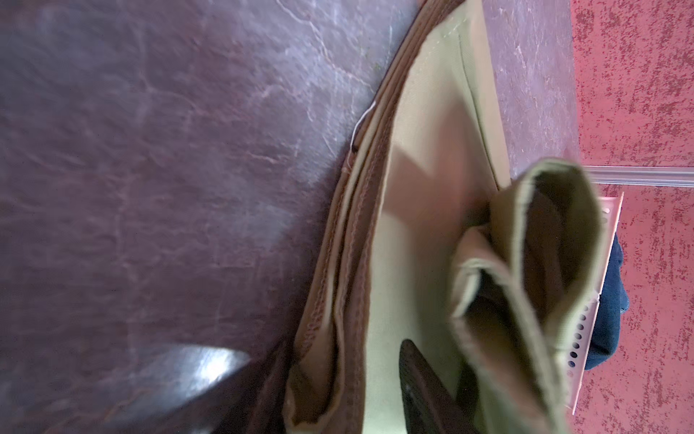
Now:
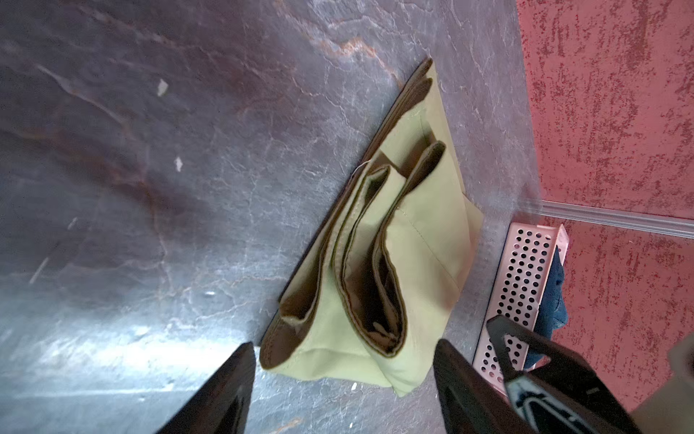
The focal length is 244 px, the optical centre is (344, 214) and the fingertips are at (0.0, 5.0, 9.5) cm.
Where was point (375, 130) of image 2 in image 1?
[381, 72]
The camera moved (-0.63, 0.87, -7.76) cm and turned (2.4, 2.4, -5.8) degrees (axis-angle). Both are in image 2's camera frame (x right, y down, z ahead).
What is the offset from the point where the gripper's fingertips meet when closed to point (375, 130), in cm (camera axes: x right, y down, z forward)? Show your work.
Match in image 1: (381, 72)
Lens distortion: small
Without the rotation = (381, 72) rotated by (-2.4, -2.4, 5.8) degrees = (383, 90)
Disparity in y = 90 - 130 = -40 px
Pixels from centre = 90 - 214 = -124 px
Depth = (focal length · move down - pixels from centre · move ahead) / disparity = (244 · 0.87 - (-124) · (-7.76)) / (-40) = (212.28 - 962.24) / (-40) = -749.96 / (-40) = 18.7 cm
Right of the camera ≈ 2.3 cm
Down from the camera ≈ -6.1 cm
Offset = (right, down, depth) - fingertips = (2.3, -6.1, 18.7) - (0.0, 5.0, 9.5) = (2.3, -11.1, 9.2) cm
Would the fingertips close on that exact spot? no
